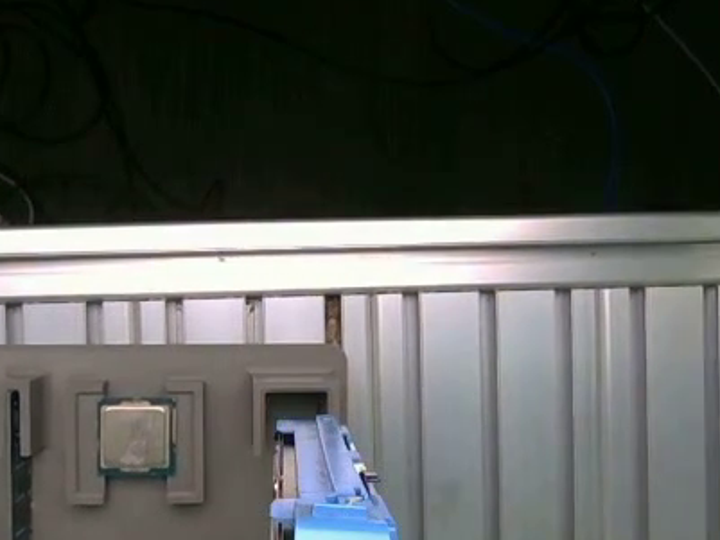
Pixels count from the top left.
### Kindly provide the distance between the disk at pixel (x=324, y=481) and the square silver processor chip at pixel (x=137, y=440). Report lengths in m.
0.179 meters.

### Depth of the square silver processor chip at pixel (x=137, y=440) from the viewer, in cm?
32.3 centimeters.

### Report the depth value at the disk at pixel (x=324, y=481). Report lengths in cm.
17.4 centimeters.

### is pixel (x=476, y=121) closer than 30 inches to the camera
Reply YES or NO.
NO.

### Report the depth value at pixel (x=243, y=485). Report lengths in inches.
13.4 inches.

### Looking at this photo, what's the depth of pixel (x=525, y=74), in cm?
126.4 centimeters.

